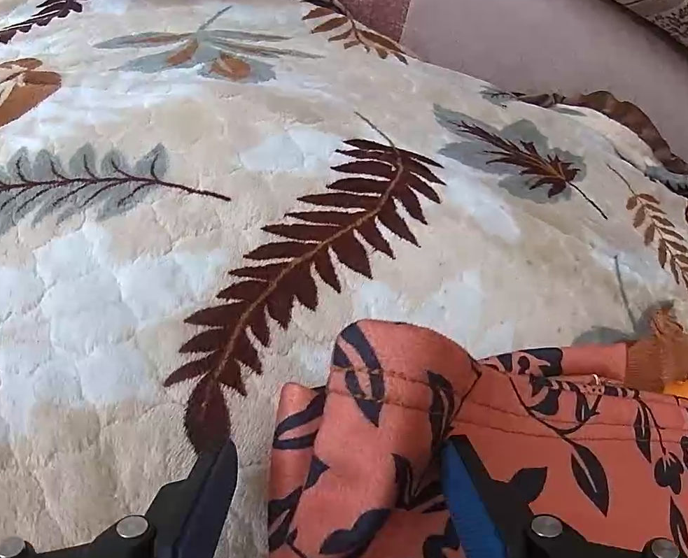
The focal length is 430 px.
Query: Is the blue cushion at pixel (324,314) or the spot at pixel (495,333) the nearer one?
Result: no blue cushion in view
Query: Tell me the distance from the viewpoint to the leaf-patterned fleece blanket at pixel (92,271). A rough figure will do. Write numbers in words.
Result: fifteen centimetres
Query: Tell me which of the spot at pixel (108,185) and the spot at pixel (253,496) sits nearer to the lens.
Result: the spot at pixel (253,496)
